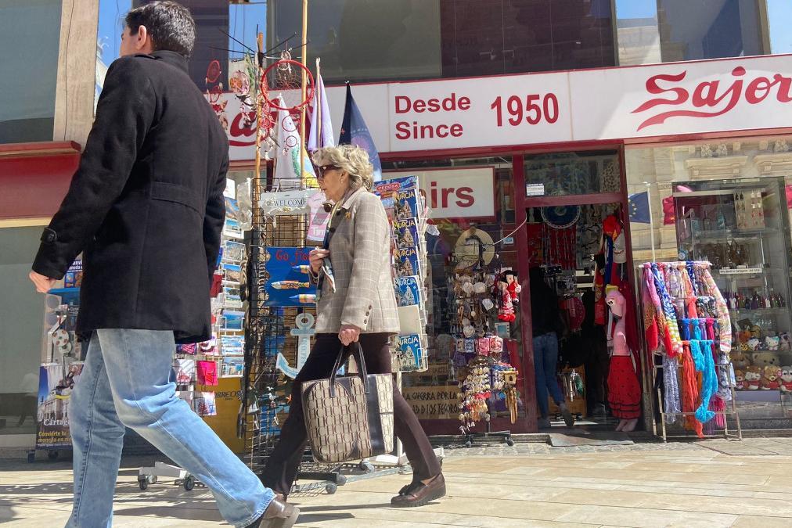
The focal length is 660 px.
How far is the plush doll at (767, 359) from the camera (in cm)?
662.9
